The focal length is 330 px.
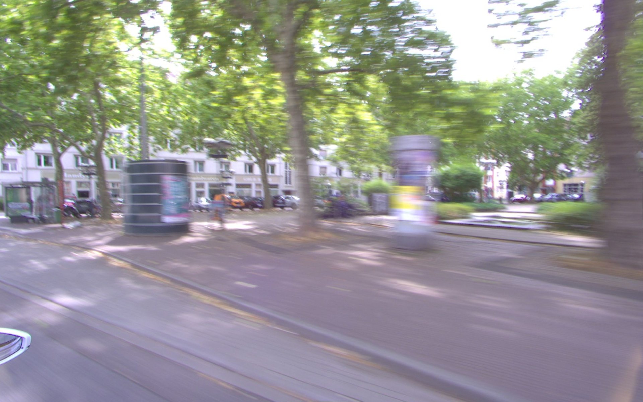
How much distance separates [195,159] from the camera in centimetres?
4805

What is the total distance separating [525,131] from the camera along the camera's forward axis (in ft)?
137

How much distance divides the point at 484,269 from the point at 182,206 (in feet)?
35.0

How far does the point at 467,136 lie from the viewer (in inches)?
538

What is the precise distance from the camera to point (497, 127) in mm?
12595

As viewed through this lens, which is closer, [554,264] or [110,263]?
[554,264]

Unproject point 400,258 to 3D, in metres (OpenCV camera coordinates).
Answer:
(1.85, 1.16, 7.79)

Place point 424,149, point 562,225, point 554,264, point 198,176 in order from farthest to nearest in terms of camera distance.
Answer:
point 198,176
point 562,225
point 424,149
point 554,264

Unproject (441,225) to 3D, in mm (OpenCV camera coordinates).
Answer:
(4996, 745, 13731)

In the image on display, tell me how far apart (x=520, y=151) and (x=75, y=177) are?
63.5 m

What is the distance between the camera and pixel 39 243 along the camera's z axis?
12502mm

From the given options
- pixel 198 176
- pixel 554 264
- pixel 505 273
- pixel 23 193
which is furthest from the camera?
pixel 198 176

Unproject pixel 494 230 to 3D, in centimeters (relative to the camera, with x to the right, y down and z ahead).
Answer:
(616, 82, 1172)

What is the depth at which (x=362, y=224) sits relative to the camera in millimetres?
15042

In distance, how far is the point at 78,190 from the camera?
1596 inches

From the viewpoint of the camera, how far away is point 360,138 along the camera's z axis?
60.6ft

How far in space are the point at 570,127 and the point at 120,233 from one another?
53.5m

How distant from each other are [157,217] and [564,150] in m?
51.6

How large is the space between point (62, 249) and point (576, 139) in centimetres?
5331

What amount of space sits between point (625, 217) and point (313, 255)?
6.02 m

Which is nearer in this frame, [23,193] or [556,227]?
[556,227]

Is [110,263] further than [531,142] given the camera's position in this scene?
No

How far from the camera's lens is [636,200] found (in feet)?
18.5
